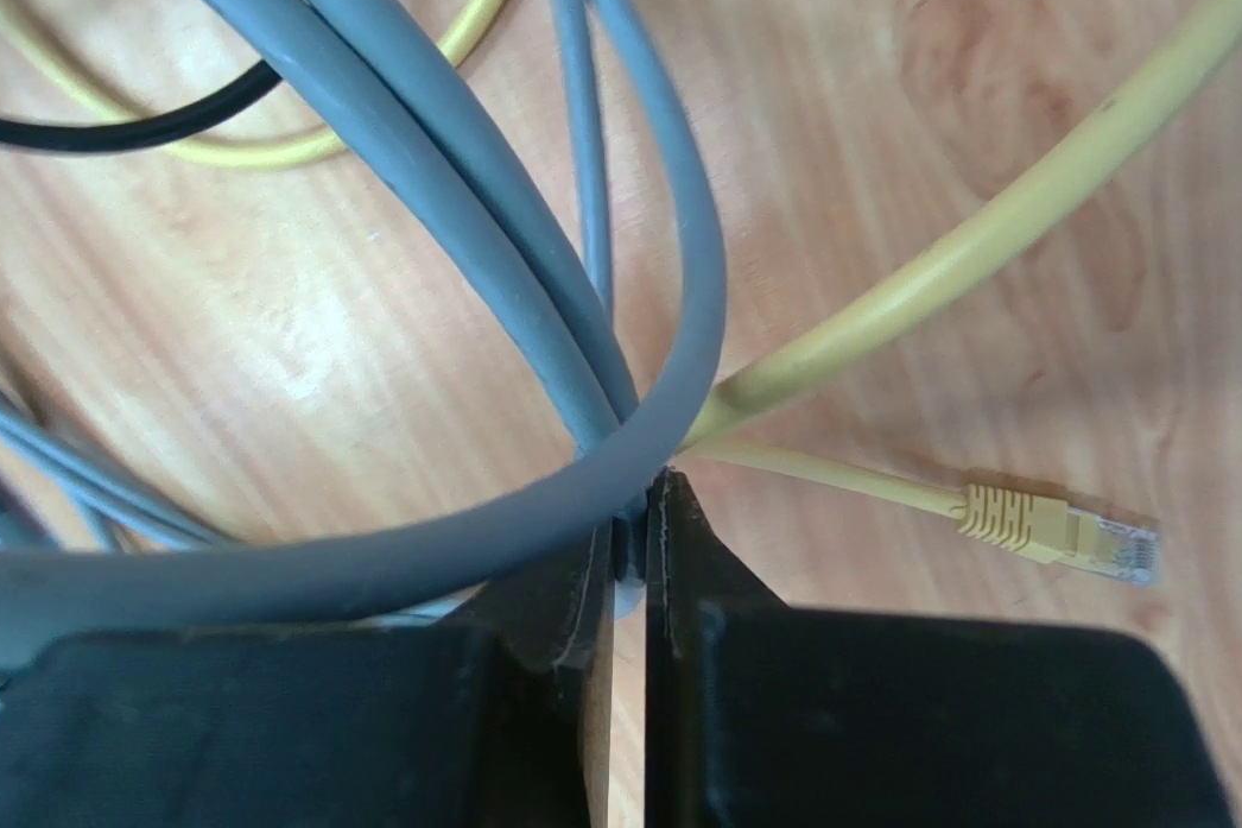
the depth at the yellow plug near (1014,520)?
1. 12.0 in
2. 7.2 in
2.
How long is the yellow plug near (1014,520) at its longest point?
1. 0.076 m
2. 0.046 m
2.
